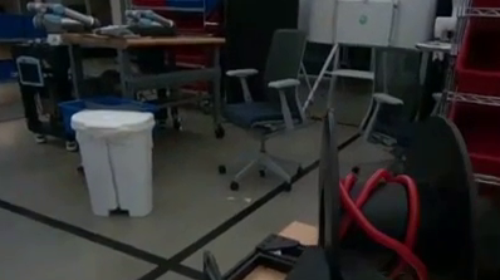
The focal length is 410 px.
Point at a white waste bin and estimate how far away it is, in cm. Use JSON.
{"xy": [113, 131], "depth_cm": 225.1}
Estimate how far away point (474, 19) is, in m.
1.584
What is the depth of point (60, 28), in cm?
327.3
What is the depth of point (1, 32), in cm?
458.6
